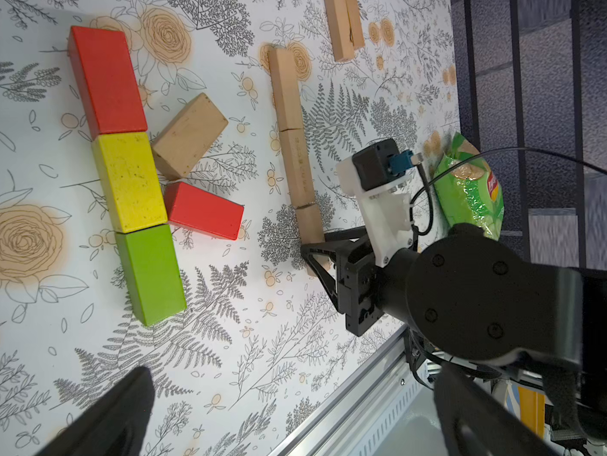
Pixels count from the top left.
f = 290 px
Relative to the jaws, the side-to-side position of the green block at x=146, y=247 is 96 mm to the left.
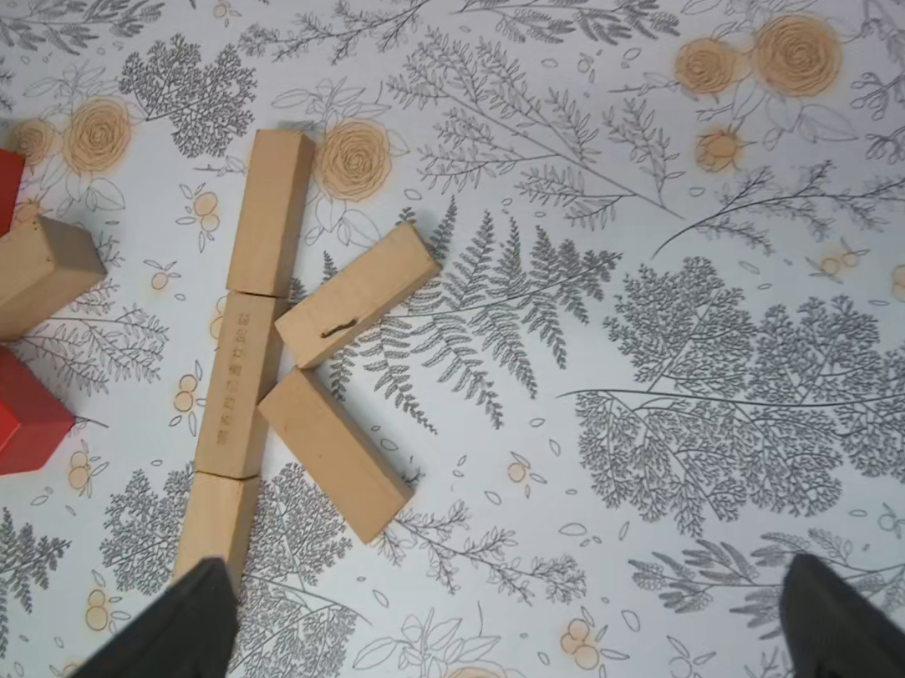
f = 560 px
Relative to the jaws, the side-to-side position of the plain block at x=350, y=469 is 66 mm to the left.
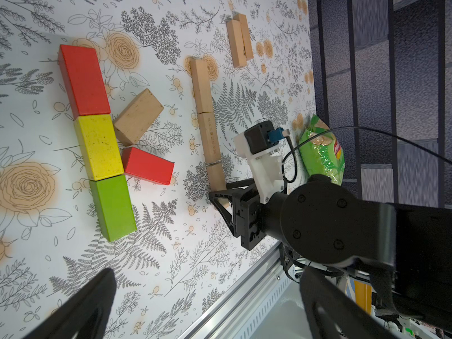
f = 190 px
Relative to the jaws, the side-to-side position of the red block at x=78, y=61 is 118 mm to the left.
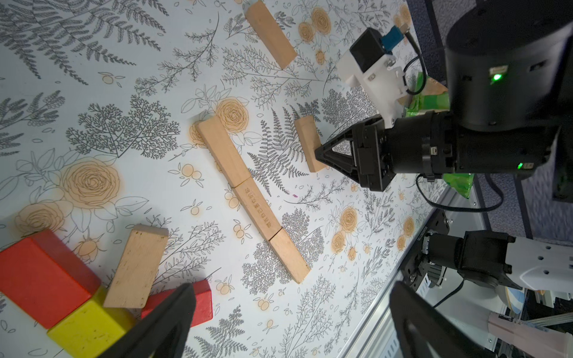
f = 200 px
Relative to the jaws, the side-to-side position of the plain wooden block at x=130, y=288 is 134 mm to the left.
